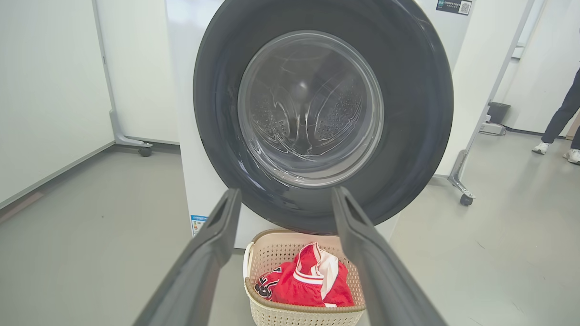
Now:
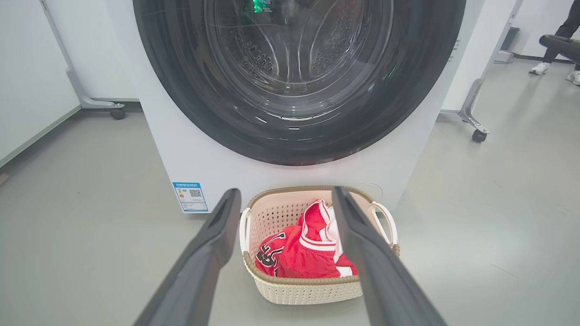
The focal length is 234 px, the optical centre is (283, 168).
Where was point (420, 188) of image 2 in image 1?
[409, 244]
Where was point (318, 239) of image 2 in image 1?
[309, 273]
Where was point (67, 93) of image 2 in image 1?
[105, 129]
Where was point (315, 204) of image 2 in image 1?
[310, 245]
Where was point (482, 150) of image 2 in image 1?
[469, 214]
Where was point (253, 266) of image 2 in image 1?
[252, 290]
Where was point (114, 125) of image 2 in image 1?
[141, 161]
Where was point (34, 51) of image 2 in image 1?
[89, 94]
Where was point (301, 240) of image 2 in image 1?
[295, 274]
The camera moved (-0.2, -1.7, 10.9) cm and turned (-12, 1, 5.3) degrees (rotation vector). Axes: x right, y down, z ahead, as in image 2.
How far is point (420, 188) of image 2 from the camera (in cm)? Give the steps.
In image 1: (409, 244)
Lens distortion: small
Corrected for the turn = (409, 244) rotated by (12, -1, -5.3) degrees = (403, 181)
Disparity in x = 403 - 420 = -17 px
Pixels from centre = 403 - 283 = 120 px
Depth = (focal length · move right - pixels from centre · move ahead) / disparity = (234 · (-0.2) - 120 · 10.9) / (-17) = (-46.8 - 1308) / (-17) = -1354.8 / (-17) = 79.7 cm
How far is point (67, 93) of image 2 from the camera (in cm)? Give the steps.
In image 1: (105, 129)
Lens distortion: too large to triangulate
Estimated depth ≈ 94.5 cm
